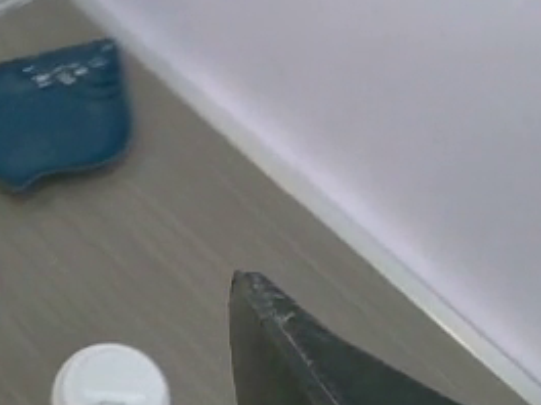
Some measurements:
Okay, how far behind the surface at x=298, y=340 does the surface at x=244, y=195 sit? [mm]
661 millimeters
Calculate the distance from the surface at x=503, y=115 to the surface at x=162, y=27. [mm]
378 millimeters
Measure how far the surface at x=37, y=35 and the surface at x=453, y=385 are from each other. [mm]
528 millimeters
